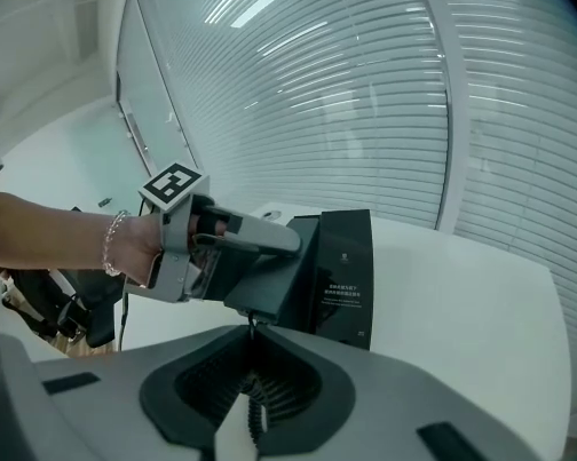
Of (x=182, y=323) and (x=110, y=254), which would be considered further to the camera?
(x=182, y=323)

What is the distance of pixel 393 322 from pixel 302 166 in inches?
17.98

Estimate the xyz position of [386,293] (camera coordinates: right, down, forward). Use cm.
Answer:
(15.4, 9.4, 24.7)

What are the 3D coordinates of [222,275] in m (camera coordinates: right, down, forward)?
(-0.076, 0.052, 0.186)

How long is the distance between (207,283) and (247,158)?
586mm

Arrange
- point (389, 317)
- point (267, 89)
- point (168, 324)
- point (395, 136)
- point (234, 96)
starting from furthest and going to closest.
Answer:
point (234, 96) > point (267, 89) > point (395, 136) > point (168, 324) > point (389, 317)

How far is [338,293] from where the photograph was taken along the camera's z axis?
192 millimetres

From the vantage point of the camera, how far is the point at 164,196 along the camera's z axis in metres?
0.15

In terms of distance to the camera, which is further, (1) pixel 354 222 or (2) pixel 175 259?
(1) pixel 354 222

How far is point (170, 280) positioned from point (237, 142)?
2.110 feet

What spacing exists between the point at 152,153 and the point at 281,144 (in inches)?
67.25

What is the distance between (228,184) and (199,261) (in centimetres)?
73.6

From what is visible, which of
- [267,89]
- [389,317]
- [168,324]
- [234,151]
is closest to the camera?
[389,317]

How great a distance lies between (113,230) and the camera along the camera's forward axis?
126mm

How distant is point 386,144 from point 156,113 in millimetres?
1426

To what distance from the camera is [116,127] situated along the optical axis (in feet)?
5.27

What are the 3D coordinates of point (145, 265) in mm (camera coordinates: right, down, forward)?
(-144, 35, 138)

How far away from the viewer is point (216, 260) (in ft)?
0.60

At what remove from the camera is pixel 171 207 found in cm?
14.0

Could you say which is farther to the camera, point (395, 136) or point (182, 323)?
point (395, 136)

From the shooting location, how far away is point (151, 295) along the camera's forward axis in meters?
0.12

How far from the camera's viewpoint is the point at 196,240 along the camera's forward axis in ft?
0.53

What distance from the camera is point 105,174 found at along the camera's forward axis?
1623 millimetres
